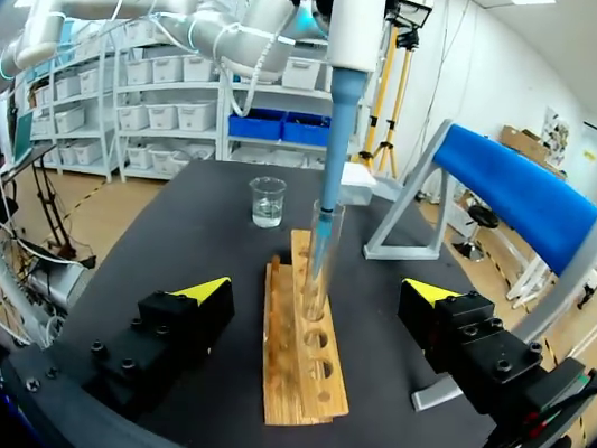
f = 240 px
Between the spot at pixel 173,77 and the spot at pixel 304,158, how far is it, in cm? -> 141.3 cm
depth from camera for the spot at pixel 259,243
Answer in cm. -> 42.7 cm
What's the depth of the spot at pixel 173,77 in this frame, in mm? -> 1490 mm
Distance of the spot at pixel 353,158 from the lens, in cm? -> 178.8 cm
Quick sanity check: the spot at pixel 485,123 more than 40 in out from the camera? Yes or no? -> Yes
